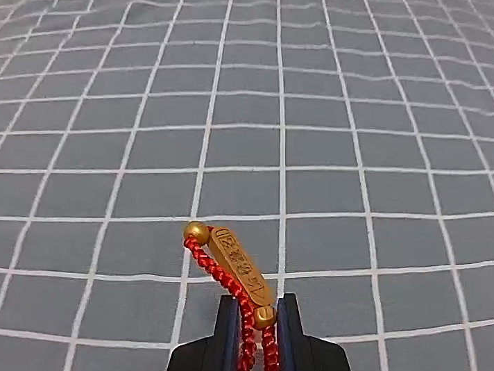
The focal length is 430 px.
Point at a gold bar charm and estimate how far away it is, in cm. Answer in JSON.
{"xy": [225, 246], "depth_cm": 12.9}
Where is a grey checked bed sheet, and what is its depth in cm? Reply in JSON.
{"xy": [318, 55], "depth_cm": 34.1}
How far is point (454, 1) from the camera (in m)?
0.436
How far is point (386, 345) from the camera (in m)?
0.190
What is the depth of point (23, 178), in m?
0.243
